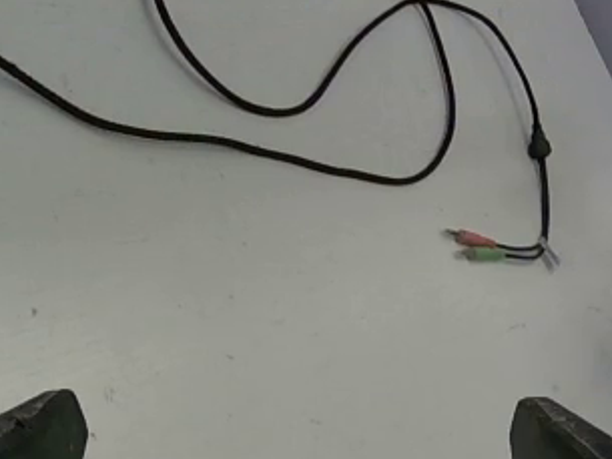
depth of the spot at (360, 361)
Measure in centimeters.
42.8 centimeters
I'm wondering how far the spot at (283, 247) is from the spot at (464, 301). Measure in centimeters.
14.5 centimeters
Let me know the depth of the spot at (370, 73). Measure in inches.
21.4 inches
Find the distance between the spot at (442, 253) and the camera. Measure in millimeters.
512 millimeters
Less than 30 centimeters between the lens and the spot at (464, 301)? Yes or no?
No
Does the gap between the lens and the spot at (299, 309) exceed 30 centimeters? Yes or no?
Yes
